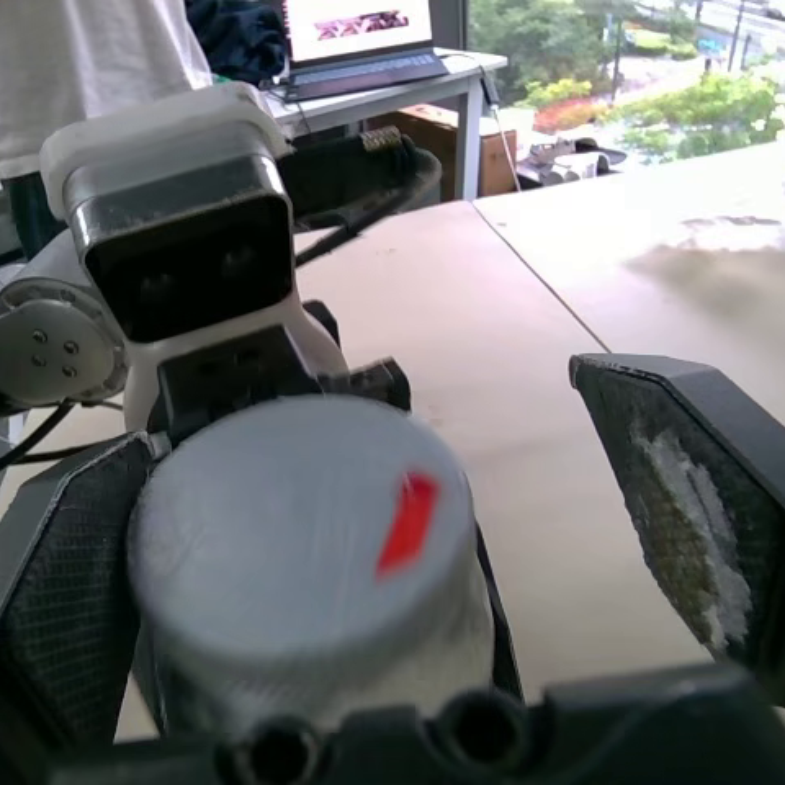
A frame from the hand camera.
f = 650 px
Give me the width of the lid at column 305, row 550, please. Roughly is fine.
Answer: Approx. 47mm.
